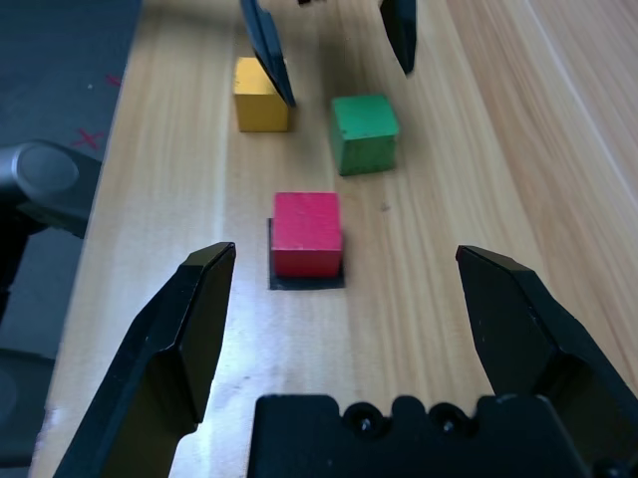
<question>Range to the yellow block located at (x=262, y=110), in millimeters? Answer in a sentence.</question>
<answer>The camera sees the yellow block located at (x=262, y=110) at a depth of 301 mm.</answer>
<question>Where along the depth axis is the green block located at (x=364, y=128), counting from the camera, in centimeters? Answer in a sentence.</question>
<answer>Looking through the camera, the green block located at (x=364, y=128) is about 27.5 cm away.</answer>
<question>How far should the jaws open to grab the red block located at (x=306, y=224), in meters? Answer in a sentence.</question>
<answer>In reality, the red block located at (x=306, y=224) is 0.041 m wide.</answer>
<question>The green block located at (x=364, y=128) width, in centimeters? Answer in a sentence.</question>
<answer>Side to side, the width of the green block located at (x=364, y=128) is about 5.1 cm.</answer>
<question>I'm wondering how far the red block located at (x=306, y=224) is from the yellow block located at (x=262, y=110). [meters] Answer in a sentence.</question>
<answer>The straight-line distance between the yellow block located at (x=262, y=110) and the red block located at (x=306, y=224) is 0.117 m.</answer>
